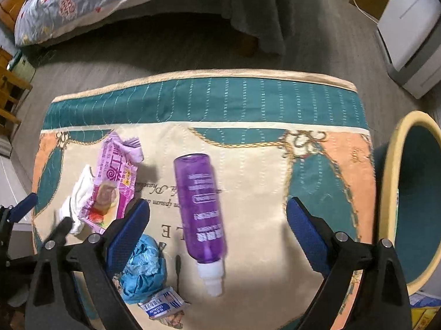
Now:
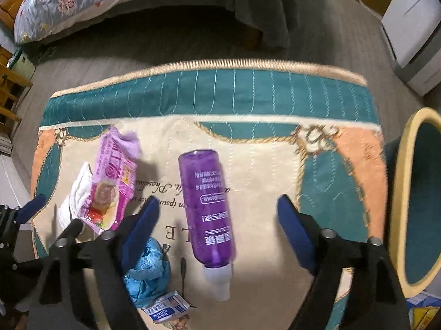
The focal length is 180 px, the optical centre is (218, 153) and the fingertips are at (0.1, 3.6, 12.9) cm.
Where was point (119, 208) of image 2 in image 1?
[120, 209]
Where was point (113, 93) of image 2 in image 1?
[113, 99]
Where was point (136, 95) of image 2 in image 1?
[135, 102]
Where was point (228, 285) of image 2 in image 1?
[220, 280]
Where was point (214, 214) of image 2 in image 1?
[205, 213]
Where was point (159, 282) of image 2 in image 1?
[155, 278]
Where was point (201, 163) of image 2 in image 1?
[195, 166]
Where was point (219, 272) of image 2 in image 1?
[211, 268]
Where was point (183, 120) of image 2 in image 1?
[179, 126]
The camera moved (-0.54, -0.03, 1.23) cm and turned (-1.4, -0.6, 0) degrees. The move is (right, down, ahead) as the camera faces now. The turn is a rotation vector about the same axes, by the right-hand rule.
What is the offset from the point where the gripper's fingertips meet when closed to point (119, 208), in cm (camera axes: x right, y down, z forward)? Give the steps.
Match in image 1: (120, 209)
Lens distortion: too large to triangulate
Estimated depth ≈ 14.4 cm
Right of the camera ≈ -9.2 cm
Down from the camera ≈ 5.2 cm
From the fingertips = (right, down, depth) − fingertips = (-9.2, 5.2, 14.4) − (0.1, 3.6, 12.9) = (-9.3, 1.6, 1.5) cm
Would the fingertips close on that exact spot? no
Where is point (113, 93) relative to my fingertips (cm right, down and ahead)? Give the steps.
Match in image 1: (113, 99)
Lens distortion: too large to triangulate
Estimated depth ≈ 17.9 cm
Right of the camera ≈ -12.4 cm
Down from the camera ≈ -7.1 cm
From the fingertips = (right, down, depth) − fingertips = (-12.4, -7.1, 17.9) − (0.1, 3.6, 12.9) = (-12.5, -10.7, 5.0) cm
Would the fingertips close on that exact spot? no
